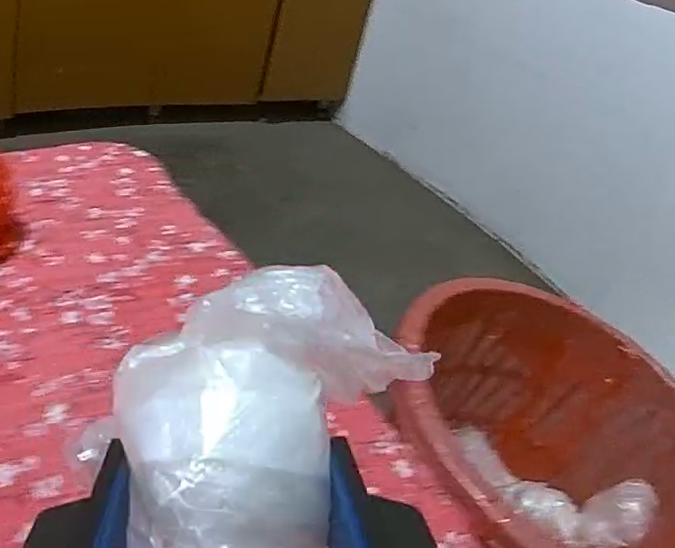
1. Please identify which of the spot at pixel (84,3) and the crumpled white plastic bag @ (245,504) is nearest the camera.
crumpled white plastic bag @ (245,504)
2. Between the crumpled white plastic bag @ (245,504) and the spot at pixel (84,3), what's the distance (feet)? Roughly is fine. Just the number.
5
3. Depth check: which is nearer the camera, the spot at pixel (504,147) or the spot at pixel (377,278)?
spot at pixel (377,278)
4. How far does the camera sit from the spot at pixel (668,330) (feet)? Roughly is fine. Just the number.
4
5. Depth of the spot at pixel (524,91) from the viewer (feet)? Roughly is fine. Just the number.
5
6. Please identify which of the spot at pixel (543,1) and the spot at pixel (446,545) is nearest the camera.
spot at pixel (446,545)
